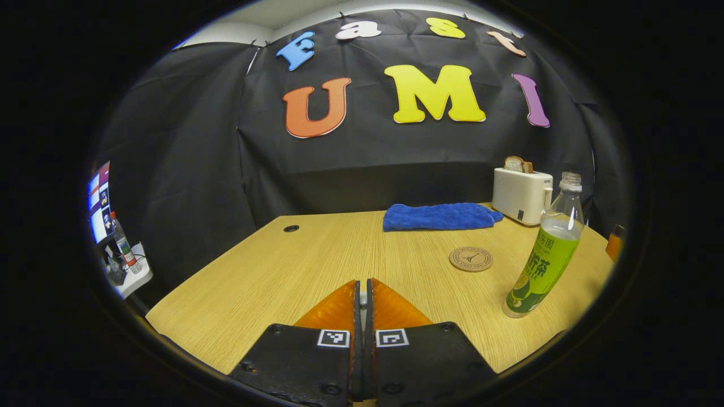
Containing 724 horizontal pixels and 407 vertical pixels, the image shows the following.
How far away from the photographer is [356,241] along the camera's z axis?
443 mm

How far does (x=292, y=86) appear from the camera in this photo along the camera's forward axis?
24.35 inches

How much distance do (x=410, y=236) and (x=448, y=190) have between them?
305mm

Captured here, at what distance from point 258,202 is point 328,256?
1.982 feet

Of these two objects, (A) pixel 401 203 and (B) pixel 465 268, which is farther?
(A) pixel 401 203

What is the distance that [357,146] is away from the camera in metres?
0.627

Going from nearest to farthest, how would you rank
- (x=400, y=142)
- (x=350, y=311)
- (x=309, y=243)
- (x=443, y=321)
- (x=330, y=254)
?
(x=350, y=311), (x=443, y=321), (x=330, y=254), (x=309, y=243), (x=400, y=142)

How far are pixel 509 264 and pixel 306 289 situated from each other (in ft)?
1.216

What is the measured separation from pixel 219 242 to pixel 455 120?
1.135 meters

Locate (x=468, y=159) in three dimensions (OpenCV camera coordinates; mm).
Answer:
(380, -200, 546)

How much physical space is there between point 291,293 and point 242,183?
29.13 inches

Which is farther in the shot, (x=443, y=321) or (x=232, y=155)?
(x=232, y=155)

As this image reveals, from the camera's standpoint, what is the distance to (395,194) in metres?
0.652

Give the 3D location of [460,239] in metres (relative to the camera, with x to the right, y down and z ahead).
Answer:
(0.231, 0.083, 0.373)

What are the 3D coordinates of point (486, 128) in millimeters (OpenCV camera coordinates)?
(466, -341, 493)

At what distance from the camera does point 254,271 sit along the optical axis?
1.035ft

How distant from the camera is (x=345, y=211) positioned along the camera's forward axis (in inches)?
28.21

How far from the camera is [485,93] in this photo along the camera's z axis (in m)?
0.442

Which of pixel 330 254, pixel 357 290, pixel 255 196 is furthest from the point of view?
pixel 255 196

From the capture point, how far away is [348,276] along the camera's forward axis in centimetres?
30.0

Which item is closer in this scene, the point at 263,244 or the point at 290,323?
the point at 290,323

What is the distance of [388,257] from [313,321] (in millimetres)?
284

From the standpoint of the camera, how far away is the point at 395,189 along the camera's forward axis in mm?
644
